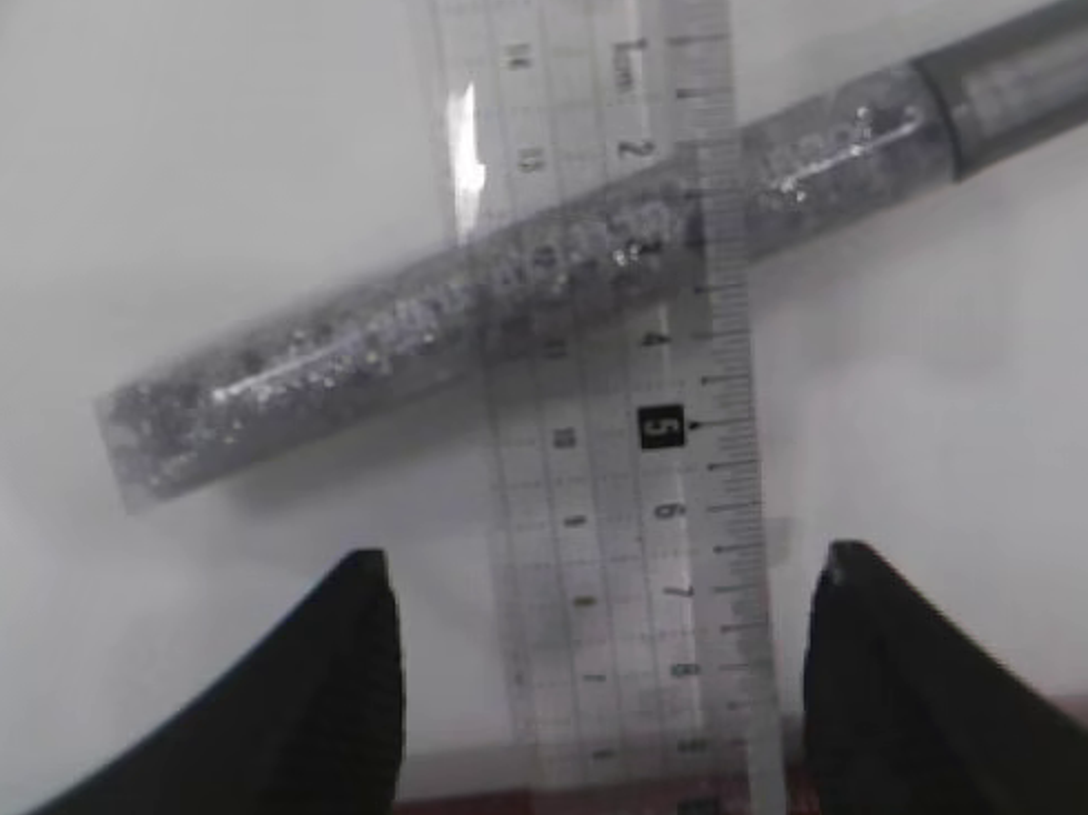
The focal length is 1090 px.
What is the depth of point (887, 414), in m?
0.132
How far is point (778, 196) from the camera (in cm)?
11.2
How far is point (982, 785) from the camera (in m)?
0.074
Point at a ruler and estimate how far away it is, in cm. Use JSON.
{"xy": [578, 1], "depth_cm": 10.4}
